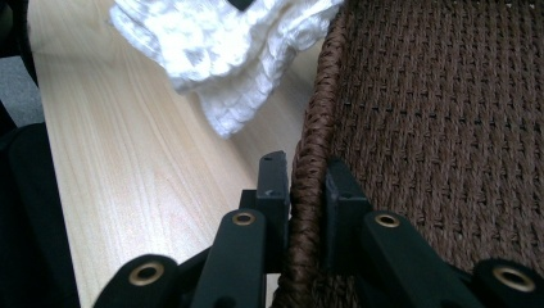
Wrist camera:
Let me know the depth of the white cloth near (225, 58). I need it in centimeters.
Roughly 12.0 cm.
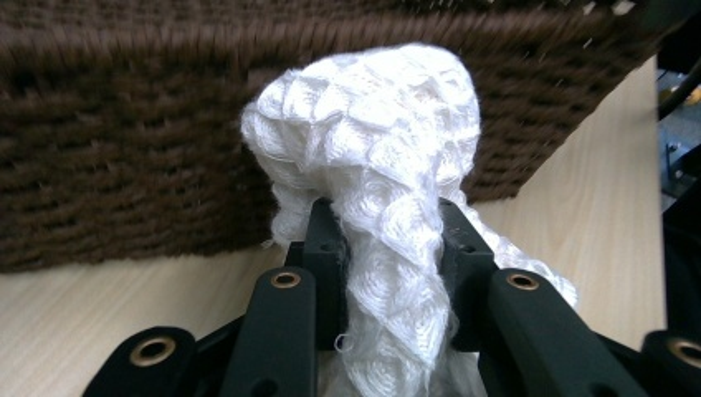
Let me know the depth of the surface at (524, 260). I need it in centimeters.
Roughly 9.6 cm.
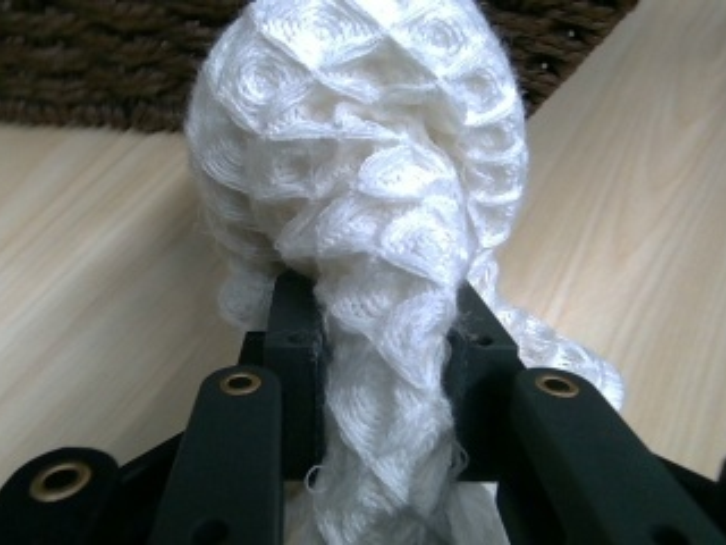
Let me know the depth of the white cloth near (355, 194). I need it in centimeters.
Roughly 7.5 cm.
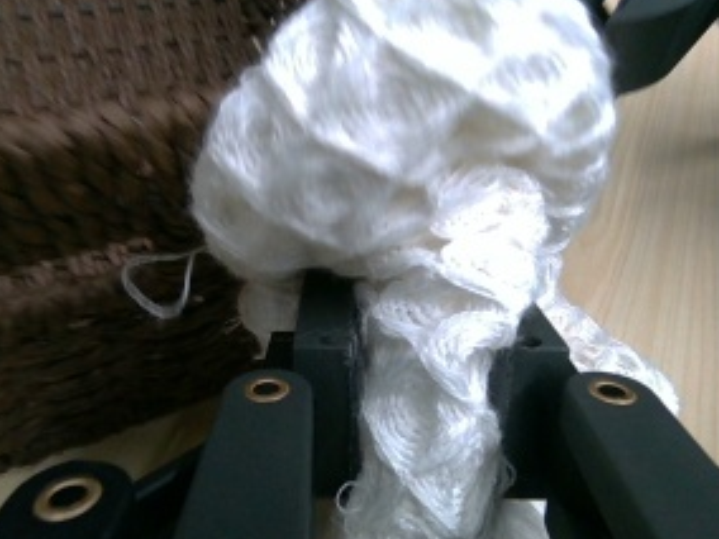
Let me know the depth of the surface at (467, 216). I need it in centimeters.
Roughly 7.7 cm.
